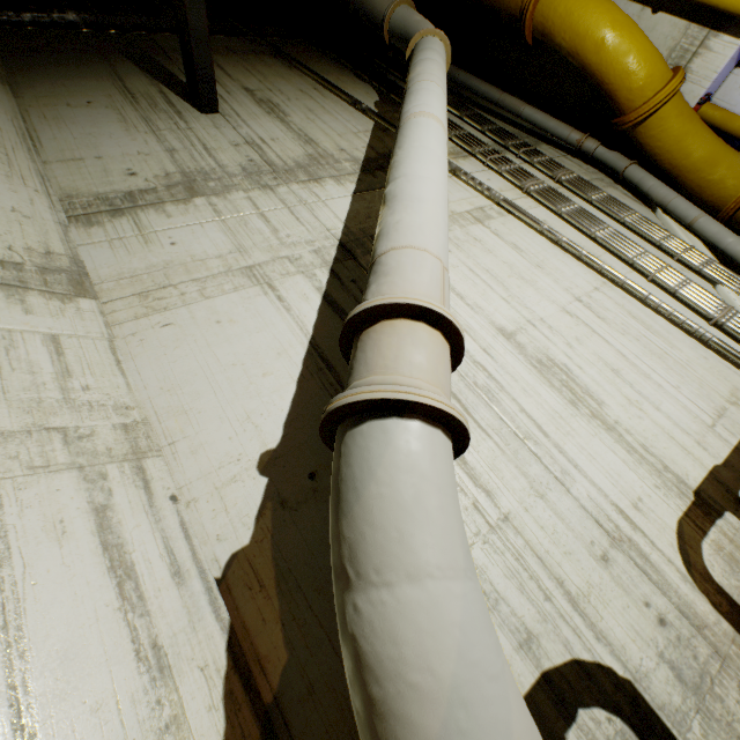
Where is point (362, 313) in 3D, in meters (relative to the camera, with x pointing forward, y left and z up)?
(1.75, 0.04, 0.27)

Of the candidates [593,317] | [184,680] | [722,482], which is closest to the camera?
[184,680]

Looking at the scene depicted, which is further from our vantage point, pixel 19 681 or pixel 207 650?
pixel 207 650

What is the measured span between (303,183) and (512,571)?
468 centimetres

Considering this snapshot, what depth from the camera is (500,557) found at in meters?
2.38

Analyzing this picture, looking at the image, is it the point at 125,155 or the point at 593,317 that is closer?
the point at 593,317

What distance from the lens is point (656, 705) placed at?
80.9 inches

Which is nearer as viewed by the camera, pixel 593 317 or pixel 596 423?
pixel 596 423

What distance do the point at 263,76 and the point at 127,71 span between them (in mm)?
2132

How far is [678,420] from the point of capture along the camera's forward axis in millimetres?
3385

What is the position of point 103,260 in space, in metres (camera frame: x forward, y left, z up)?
(3.31, 2.38, 0.98)

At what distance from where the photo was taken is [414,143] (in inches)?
115

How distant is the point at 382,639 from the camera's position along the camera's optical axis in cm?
104

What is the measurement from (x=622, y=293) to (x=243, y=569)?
4927 millimetres

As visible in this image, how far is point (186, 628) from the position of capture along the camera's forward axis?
1803 millimetres

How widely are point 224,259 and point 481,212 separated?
3464 mm

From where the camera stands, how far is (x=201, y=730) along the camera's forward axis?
1577mm

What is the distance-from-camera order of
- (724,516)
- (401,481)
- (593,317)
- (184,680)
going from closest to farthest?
(401,481) → (184,680) → (724,516) → (593,317)

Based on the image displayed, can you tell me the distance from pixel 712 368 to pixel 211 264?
5264mm

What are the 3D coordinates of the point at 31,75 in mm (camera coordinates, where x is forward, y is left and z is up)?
(5129, 4688, 4079)

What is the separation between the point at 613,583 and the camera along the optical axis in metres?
2.41

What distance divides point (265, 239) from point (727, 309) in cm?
541

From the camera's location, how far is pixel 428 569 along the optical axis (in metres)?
1.12
